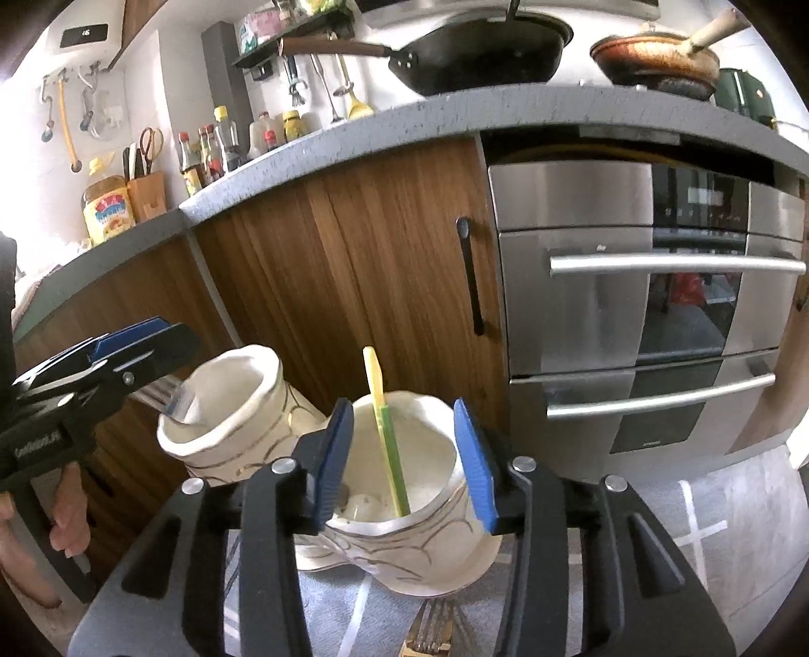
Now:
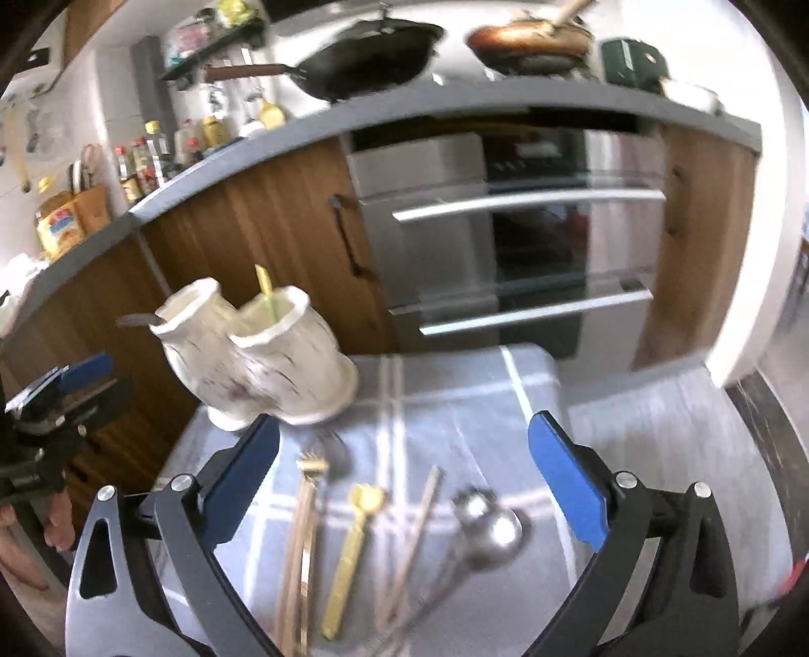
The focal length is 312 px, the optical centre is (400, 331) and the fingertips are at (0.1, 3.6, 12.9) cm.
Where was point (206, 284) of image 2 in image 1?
[267, 359]
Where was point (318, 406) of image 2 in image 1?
[442, 576]
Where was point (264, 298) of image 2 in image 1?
[372, 396]
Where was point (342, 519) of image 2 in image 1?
out of view
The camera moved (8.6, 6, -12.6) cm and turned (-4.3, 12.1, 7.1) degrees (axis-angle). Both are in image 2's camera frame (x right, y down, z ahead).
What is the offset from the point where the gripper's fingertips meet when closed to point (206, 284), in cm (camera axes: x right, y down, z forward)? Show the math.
Match in image 1: (267, 359)
Lens distortion: too large to triangulate
Depth ~ 27.0 cm
Right of the camera ~ -19.7 cm
Down from the camera ~ -4.8 cm
From the fingertips = (right, down, depth) - fingertips = (-19.7, -4.8, 27.0) - (0.1, 3.6, 12.9) = (-19.8, -8.4, 14.1) cm
Would closing now pinch that exact spot? no
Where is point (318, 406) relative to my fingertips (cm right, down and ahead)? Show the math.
Match in image 1: (442, 576)
Lens distortion: too large to triangulate
Depth ~ 28.0 cm
Right of the camera ~ -7.7 cm
Down from the camera ~ 7.0 cm
From the fingertips = (right, down, depth) - fingertips = (-7.7, 7.0, 28.0) - (0.1, 3.6, 12.9) = (-7.8, 3.4, 15.1) cm
Would closing now pinch that exact spot? no
